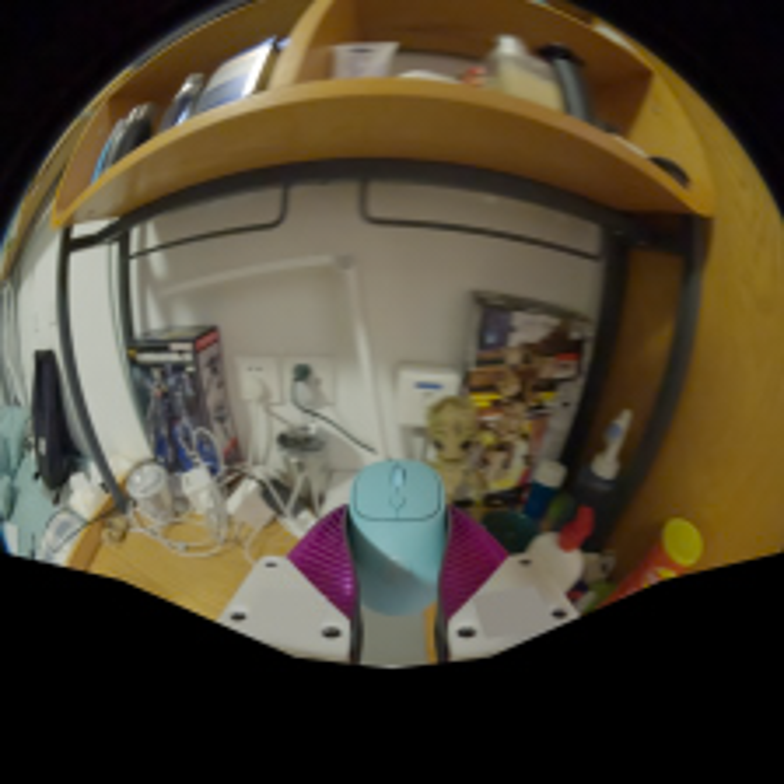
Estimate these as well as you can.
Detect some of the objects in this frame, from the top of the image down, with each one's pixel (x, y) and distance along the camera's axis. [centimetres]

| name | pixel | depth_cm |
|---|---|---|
| toy figure box | [526, 365] | 40.1 |
| toy figure box | [176, 372] | 41.3 |
| white wall socket | [253, 376] | 49.0 |
| white wall socket | [320, 390] | 49.9 |
| white charging cable | [257, 400] | 49.8 |
| blue bottle with white cap | [547, 477] | 42.6 |
| white nozzle bottle | [593, 488] | 34.6 |
| white power adapter | [201, 488] | 44.0 |
| white power adapter | [246, 505] | 41.6 |

